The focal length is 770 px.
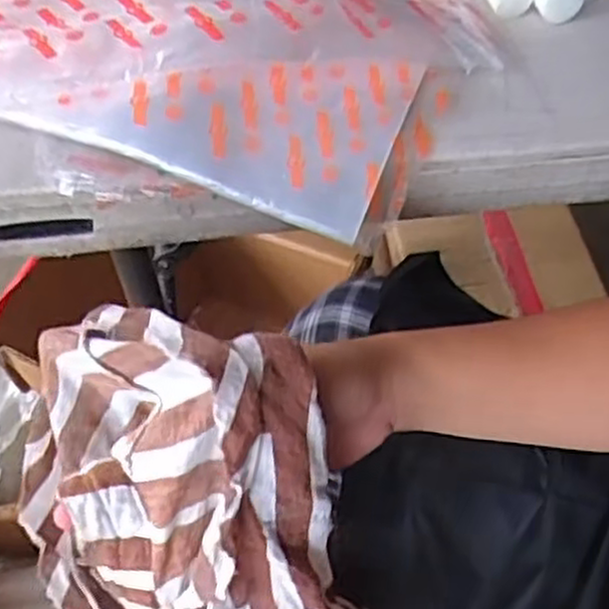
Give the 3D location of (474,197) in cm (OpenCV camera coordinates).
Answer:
(10.4, -6.4, 45.8)

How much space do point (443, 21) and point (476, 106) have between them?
6.1 centimetres

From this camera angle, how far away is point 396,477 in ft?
1.605

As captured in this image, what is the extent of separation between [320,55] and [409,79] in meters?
0.054

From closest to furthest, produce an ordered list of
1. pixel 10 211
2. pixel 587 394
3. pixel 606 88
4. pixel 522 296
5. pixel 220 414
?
pixel 220 414, pixel 587 394, pixel 10 211, pixel 606 88, pixel 522 296

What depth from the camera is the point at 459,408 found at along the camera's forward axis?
38.4 cm

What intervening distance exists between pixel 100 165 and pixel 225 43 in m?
0.098

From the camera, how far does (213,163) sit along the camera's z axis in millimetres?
417

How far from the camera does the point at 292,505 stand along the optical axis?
0.324 meters

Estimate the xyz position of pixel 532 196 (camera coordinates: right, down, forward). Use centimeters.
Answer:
(14.2, -6.6, 46.2)

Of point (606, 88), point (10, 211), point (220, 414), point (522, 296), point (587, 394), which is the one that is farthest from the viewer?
point (522, 296)

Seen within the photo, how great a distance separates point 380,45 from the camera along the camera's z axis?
45.8 cm

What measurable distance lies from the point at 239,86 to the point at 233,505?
0.242 m

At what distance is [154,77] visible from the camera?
42.9cm

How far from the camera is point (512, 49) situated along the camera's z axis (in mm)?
483

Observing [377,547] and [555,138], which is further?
[377,547]

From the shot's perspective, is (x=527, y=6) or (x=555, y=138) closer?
(x=555, y=138)

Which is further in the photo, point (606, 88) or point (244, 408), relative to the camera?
point (606, 88)

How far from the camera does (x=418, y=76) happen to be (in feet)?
1.502

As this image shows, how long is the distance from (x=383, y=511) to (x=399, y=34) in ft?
0.978

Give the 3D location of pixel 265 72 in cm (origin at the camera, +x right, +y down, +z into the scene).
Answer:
(-2.0, -12.9, 44.1)

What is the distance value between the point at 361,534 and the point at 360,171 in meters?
0.234

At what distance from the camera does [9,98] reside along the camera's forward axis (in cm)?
43.3
